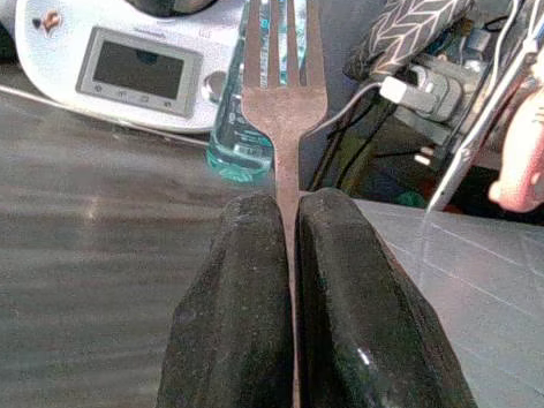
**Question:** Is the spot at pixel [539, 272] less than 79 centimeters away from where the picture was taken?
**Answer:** Yes.

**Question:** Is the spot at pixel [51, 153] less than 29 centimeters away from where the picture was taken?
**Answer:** No.

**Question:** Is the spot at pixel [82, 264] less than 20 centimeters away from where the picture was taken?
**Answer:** No.

